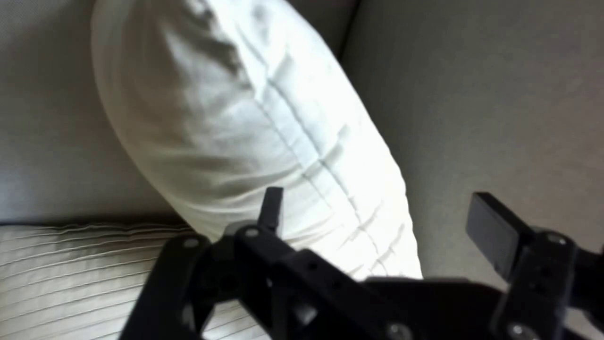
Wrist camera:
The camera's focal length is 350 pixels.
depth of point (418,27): 12.6 in
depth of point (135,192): 16.2 in
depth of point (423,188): 13.9 in
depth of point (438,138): 12.8 in
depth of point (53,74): 11.6 in
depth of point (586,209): 10.5 in
